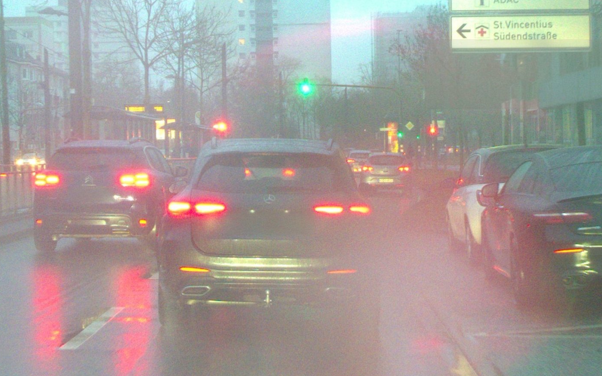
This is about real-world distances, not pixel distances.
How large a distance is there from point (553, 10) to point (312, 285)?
710 inches

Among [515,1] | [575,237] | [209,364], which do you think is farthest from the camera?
[515,1]

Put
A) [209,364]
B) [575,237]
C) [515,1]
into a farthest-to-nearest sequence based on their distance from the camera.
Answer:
[515,1] → [575,237] → [209,364]

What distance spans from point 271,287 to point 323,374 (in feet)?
2.51

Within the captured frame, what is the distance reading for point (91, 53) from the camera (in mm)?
36564

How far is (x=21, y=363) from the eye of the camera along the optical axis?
1081 cm

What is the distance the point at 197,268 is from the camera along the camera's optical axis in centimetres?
1131

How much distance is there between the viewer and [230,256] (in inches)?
447

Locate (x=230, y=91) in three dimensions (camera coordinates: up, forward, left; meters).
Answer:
(0.74, 11.31, 0.54)

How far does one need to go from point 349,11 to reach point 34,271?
1030 cm

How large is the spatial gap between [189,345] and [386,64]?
1769 cm

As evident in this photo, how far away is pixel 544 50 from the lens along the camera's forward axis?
28.2 metres

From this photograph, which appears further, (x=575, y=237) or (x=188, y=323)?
(x=575, y=237)

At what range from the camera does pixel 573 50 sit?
92.7 feet

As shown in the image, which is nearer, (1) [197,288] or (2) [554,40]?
(1) [197,288]

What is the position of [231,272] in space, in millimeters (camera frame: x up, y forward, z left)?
(-642, 11300, 537)

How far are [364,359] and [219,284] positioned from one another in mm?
1244

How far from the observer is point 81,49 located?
3658 cm

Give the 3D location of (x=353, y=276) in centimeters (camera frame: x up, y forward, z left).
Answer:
(-67, 1133, -40)

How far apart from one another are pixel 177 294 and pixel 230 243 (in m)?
0.56

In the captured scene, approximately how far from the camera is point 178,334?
36.9 feet

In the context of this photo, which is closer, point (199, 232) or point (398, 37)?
point (199, 232)

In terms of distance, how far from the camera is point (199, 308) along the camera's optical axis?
11309 millimetres
